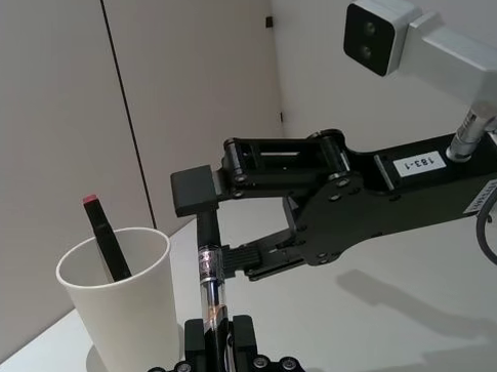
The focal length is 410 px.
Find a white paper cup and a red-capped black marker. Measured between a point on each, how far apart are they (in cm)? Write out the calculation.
White paper cup: pixel (127, 315), depth ≈ 28.8 cm
Red-capped black marker: pixel (102, 230), depth ≈ 33.2 cm
Gap across the image ≈ 6.4 cm
Depth gap = 33.2 - 28.8 = 4.4 cm
Straight-line distance = sqrt(gap across the image^2 + depth gap^2) = sqrt(6.4^2 + 4.4^2) = 7.8 cm
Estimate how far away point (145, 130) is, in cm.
51.3
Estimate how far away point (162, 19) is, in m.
0.519
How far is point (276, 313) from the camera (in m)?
0.398
